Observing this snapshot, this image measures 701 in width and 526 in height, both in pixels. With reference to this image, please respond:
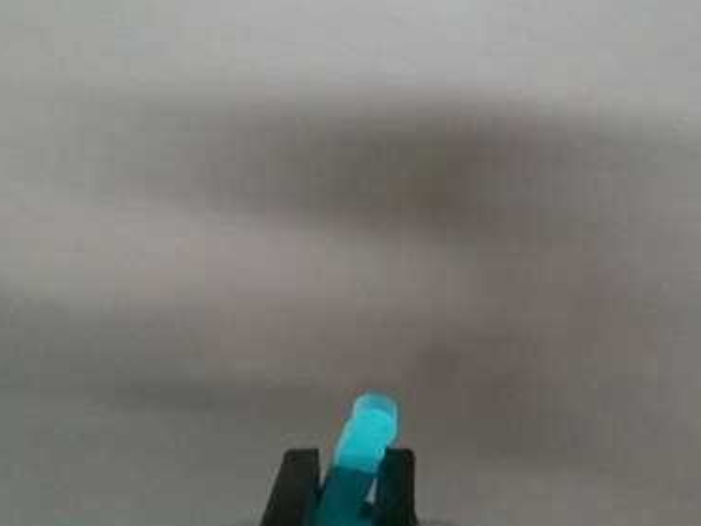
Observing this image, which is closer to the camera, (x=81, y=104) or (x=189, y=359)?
(x=81, y=104)

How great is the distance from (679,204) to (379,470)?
0.108m

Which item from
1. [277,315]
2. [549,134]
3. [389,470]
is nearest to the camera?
[389,470]

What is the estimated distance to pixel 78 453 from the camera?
233 mm

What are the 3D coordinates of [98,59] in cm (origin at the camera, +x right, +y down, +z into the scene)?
(-6.6, -5.4, 19.3)

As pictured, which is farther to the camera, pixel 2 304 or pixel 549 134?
pixel 2 304

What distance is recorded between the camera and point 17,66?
19.5 cm

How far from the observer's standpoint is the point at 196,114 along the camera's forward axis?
19.5 cm

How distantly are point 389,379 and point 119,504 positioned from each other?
0.096 m

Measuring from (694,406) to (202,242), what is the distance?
149mm

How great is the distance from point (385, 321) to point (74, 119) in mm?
102

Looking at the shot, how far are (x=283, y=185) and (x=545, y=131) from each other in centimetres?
7.2

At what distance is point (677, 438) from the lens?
214 millimetres

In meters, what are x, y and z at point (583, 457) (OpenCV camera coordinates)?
(0.070, 0.058, 0.218)

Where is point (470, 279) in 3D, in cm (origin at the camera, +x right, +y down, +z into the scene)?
(3.4, 0.5, 20.3)

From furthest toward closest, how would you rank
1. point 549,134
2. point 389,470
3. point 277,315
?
point 277,315, point 549,134, point 389,470

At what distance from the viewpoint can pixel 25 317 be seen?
21.9cm

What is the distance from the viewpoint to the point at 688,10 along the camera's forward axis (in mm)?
175

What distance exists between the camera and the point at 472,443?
220 mm

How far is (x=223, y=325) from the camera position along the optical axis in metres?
0.215

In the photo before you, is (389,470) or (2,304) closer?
(389,470)

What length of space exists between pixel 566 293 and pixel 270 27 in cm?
10.8

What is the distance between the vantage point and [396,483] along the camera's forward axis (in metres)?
0.146
